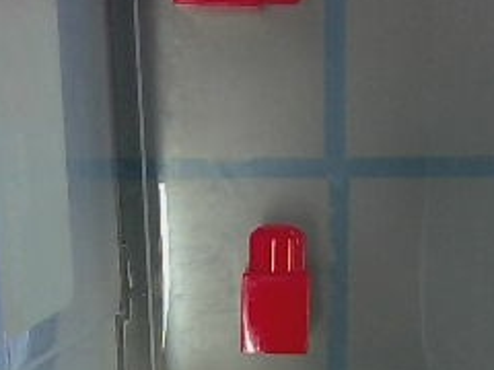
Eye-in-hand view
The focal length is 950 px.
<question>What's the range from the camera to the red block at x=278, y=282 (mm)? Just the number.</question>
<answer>430</answer>
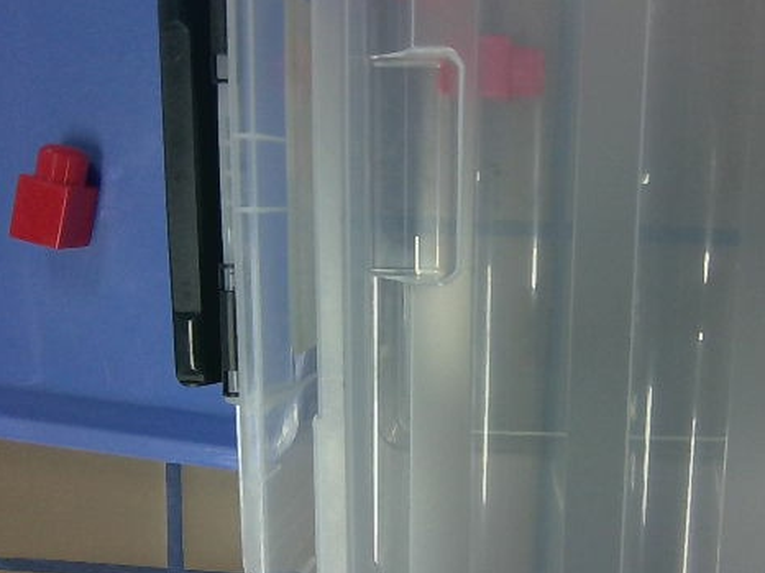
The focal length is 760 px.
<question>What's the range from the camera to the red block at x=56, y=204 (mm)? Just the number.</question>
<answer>436</answer>
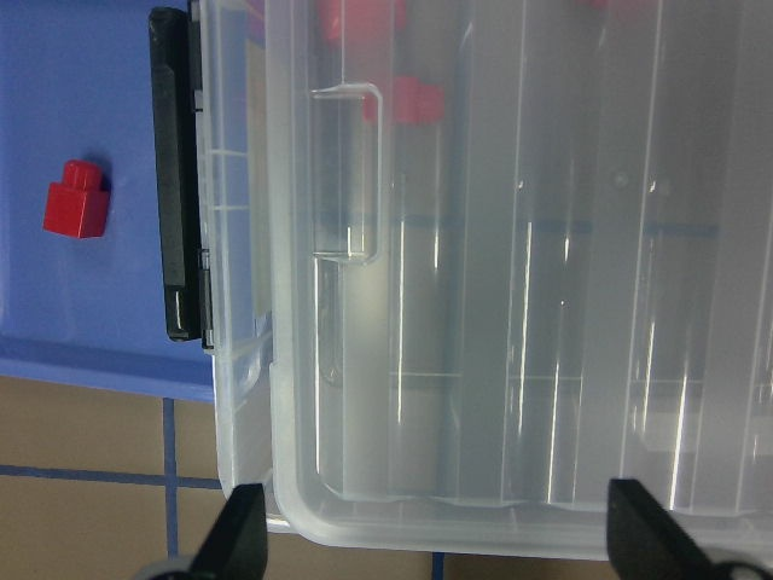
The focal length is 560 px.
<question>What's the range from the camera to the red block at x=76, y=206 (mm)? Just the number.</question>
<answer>429</answer>
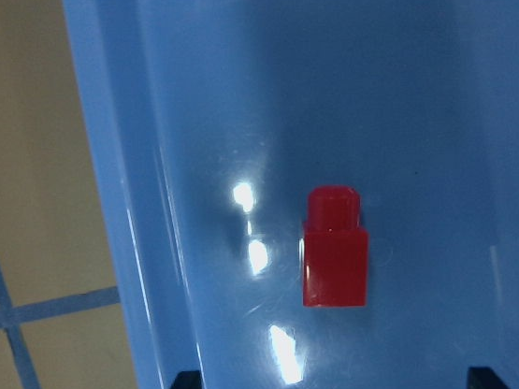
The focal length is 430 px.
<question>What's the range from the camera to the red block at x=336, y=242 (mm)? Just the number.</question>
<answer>209</answer>
